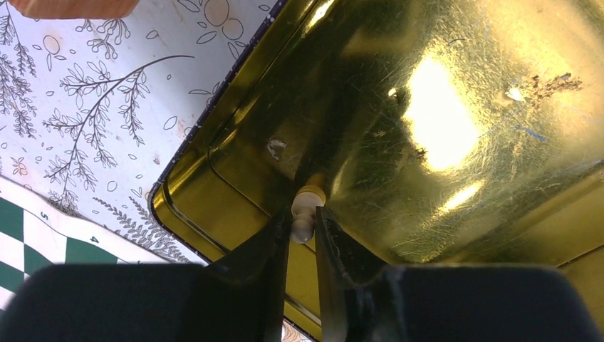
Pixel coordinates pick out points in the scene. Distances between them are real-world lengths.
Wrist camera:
I want to know how far the point at (x=394, y=134) is from the point at (x=13, y=175). Answer: Approx. 24.4 centimetres.
If you measured straight from the point at (x=113, y=211) to the point at (x=315, y=233) with a ruler, what would you get? Answer: Approx. 14.6 centimetres.
For the point at (x=13, y=175) and the point at (x=302, y=221), how much farther from the camera is the first? Answer: Approx. 7.2 centimetres.
Determine the distance from the point at (x=423, y=180) to the point at (x=302, y=221). Answer: Approx. 6.1 centimetres.
